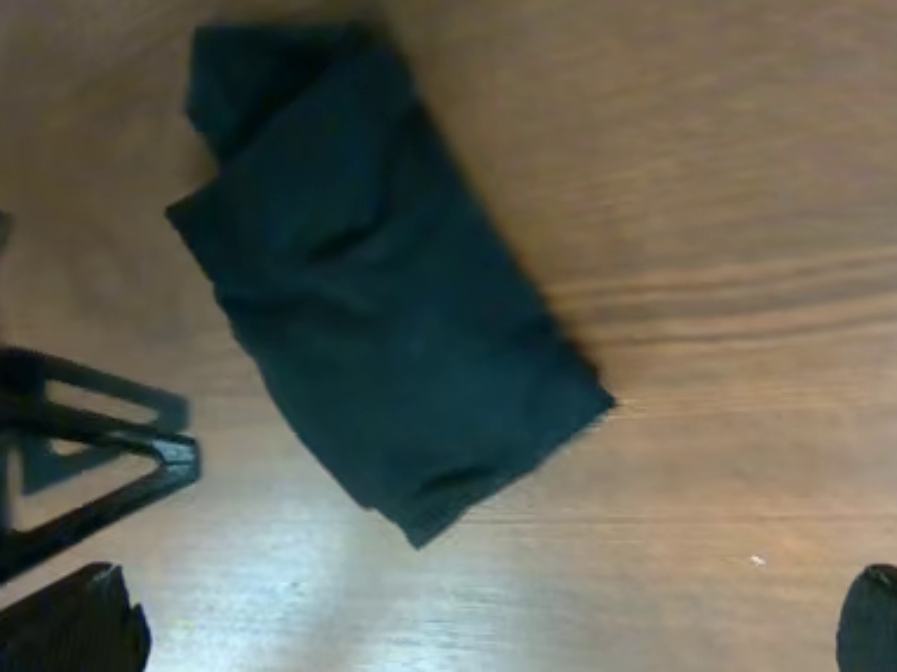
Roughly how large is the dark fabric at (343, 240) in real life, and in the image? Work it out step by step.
Physical size ≈ 24.3 cm
Edges: (212, 29), (497, 487)
Size in pixels = sqrt((497 - 212)^2 + (487 - 29)^2) = 539 px
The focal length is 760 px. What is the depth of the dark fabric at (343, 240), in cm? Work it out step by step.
Distance from the camera = focal length * physical size / size in pixels = 760 * 24.3 / 539 = 34.3 cm
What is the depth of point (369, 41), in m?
0.318
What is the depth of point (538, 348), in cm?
31.1
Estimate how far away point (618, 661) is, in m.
0.335
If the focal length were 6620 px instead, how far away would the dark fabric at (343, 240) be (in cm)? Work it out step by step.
Distance from the camera = focal length * physical size / size in pixels = 6620 * 24.3 / 539 = 298.5 cm
